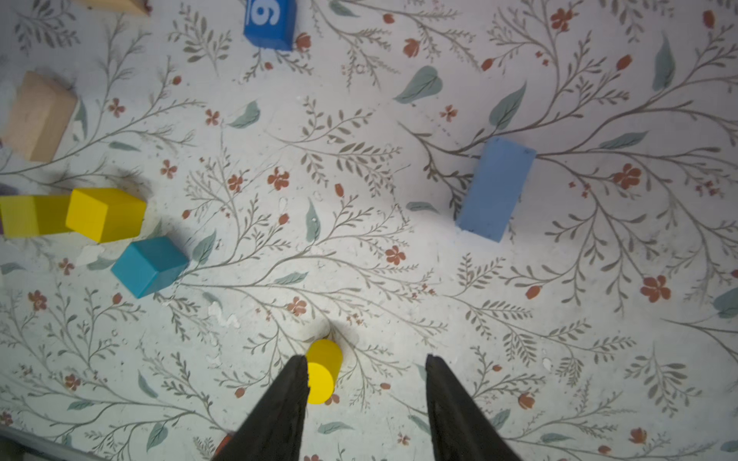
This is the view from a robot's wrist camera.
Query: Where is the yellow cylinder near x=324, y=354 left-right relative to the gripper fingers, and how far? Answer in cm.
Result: 3.0cm left.
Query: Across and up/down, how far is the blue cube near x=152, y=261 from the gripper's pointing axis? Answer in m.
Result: 0.156m left, then 0.021m down.
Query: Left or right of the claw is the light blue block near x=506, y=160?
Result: Right.
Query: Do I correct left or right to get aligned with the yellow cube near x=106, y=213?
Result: Left.
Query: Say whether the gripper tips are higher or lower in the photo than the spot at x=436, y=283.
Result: Lower.
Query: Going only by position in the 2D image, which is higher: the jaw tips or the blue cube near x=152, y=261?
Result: The blue cube near x=152, y=261.
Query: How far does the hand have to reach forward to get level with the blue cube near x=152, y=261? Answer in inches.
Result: 3.8in.
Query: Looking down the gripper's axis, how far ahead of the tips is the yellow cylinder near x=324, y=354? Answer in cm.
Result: 6.9cm.
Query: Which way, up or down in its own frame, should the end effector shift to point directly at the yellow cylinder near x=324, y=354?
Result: Down.
